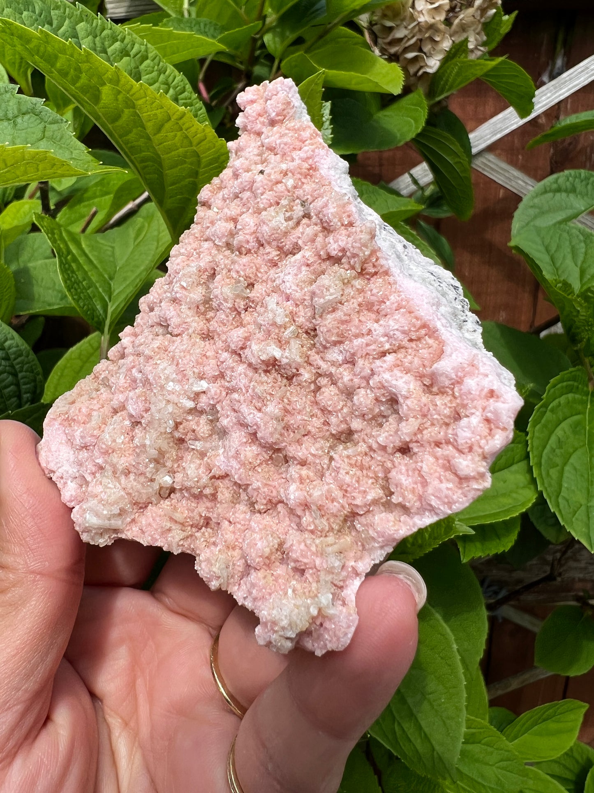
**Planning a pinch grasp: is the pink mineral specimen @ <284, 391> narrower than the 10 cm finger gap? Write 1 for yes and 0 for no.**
1

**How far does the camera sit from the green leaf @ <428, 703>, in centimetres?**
About 16.5 cm.

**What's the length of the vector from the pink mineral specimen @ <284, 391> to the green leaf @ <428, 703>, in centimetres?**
About 7.9 cm.

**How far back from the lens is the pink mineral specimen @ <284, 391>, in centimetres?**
About 13.9 cm.

